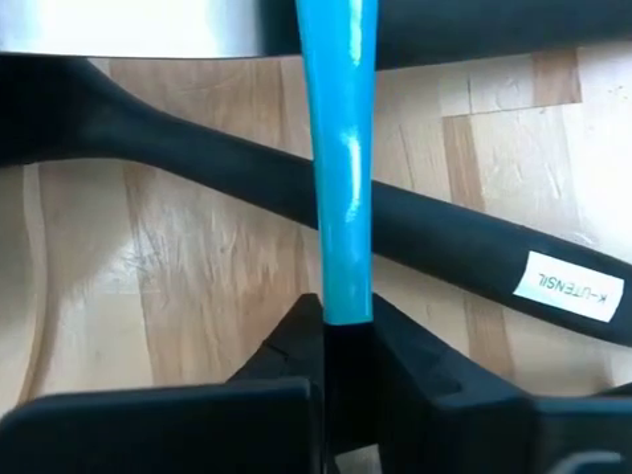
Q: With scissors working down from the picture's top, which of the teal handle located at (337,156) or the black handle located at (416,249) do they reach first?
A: The teal handle.
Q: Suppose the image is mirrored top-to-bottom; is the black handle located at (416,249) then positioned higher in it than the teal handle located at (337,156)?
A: Yes.
